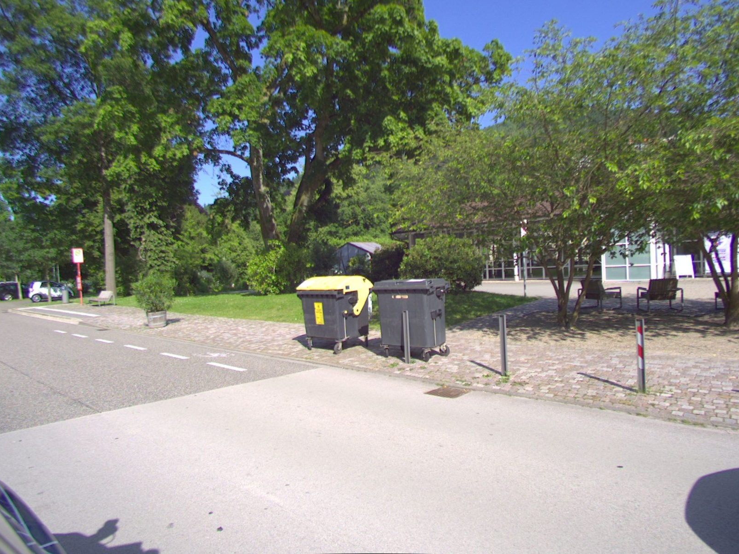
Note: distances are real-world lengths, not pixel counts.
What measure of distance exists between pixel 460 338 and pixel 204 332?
759 centimetres

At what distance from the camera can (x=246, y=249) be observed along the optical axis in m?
64.3

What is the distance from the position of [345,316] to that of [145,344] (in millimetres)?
5693

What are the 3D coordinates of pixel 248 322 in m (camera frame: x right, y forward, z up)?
(-3.86, 14.82, -1.41)

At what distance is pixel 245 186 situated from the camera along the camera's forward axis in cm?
2440

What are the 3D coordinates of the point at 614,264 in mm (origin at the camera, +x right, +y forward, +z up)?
(10938, 20321, 553)

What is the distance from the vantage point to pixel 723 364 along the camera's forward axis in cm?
627

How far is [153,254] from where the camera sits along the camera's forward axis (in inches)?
2064

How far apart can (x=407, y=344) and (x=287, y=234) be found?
1632 cm

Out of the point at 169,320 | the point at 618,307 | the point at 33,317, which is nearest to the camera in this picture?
the point at 618,307

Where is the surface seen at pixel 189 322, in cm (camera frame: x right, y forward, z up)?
(-617, 1593, -151)

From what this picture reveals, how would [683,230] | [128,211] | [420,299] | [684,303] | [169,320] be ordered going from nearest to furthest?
[420,299] < [683,230] < [684,303] < [169,320] < [128,211]

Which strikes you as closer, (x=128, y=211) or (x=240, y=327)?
(x=240, y=327)

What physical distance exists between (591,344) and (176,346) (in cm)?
891

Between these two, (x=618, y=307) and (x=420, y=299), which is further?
(x=618, y=307)

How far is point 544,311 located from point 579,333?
3.31 m

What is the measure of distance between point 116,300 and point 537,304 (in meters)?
25.6

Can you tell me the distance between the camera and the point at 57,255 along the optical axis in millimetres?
32455

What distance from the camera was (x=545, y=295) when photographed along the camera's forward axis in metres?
16.7

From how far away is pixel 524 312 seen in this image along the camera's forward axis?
40.4 ft

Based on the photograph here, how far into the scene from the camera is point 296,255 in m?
20.6

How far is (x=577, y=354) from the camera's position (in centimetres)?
754

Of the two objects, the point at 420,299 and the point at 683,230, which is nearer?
the point at 420,299
